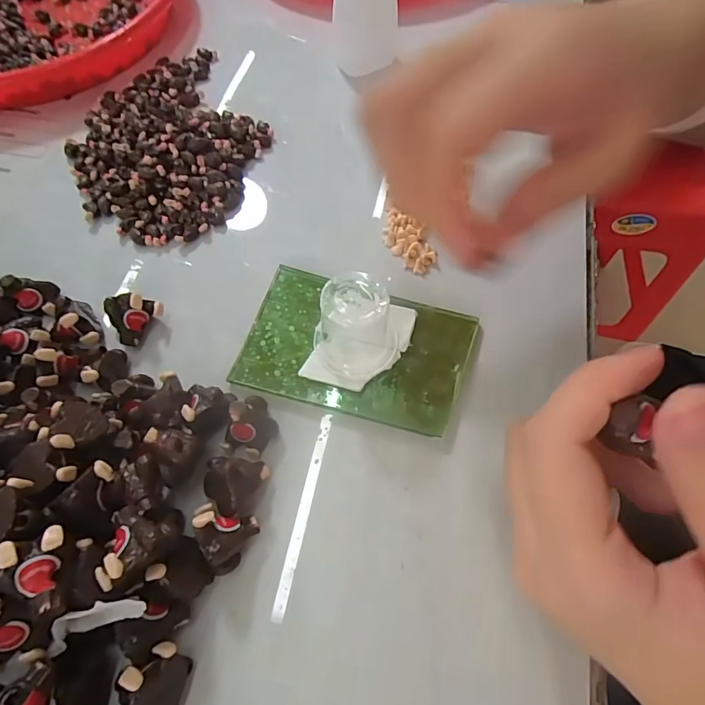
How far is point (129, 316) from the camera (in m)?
0.204
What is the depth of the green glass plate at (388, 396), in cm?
21.0
